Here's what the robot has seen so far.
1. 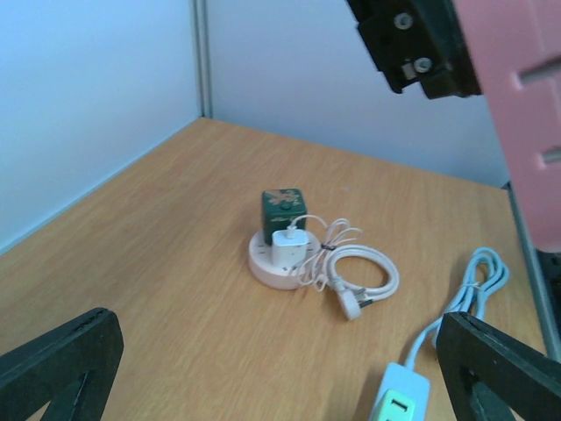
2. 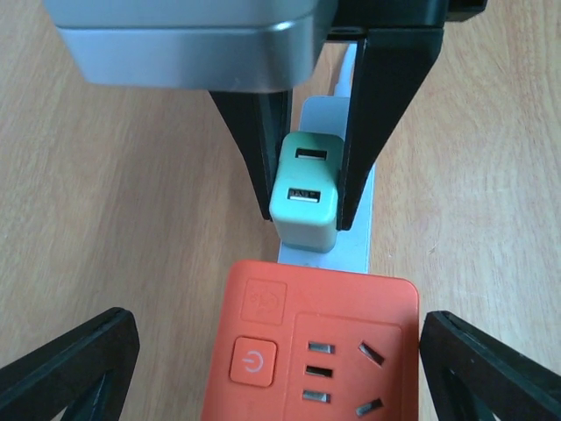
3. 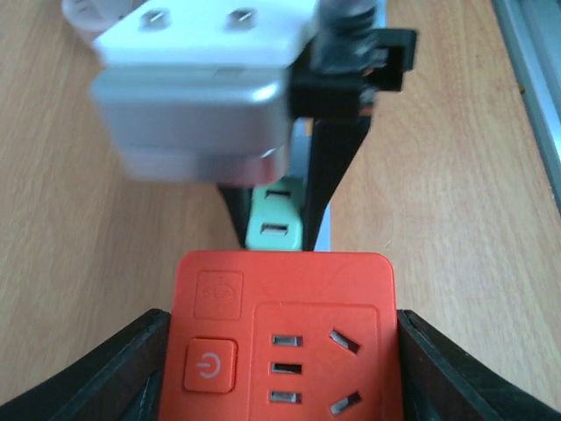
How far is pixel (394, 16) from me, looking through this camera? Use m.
0.306
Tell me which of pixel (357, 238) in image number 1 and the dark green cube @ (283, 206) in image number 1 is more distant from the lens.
pixel (357, 238) in image number 1
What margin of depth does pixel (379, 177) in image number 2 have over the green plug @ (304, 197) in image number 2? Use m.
0.075
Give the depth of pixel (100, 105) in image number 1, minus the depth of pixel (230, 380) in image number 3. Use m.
0.503
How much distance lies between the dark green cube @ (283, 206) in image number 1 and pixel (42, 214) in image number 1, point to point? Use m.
0.392
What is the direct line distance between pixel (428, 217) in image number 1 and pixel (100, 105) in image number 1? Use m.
0.599
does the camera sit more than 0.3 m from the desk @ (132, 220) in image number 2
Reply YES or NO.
NO
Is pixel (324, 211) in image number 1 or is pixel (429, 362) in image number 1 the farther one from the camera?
pixel (324, 211) in image number 1
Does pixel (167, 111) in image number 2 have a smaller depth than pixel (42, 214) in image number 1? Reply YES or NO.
YES
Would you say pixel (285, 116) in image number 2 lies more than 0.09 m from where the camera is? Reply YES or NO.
YES
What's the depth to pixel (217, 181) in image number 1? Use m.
0.645
